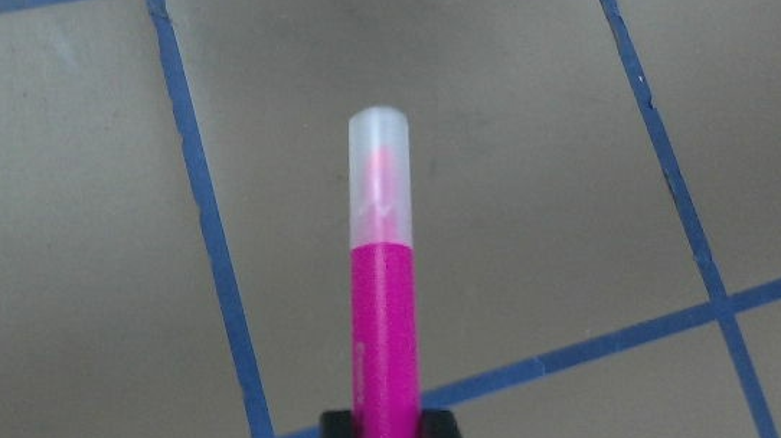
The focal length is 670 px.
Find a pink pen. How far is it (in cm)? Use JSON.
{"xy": [386, 401], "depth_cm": 14.9}
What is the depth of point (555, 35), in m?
0.364
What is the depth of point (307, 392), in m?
0.310
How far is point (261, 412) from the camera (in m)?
0.306
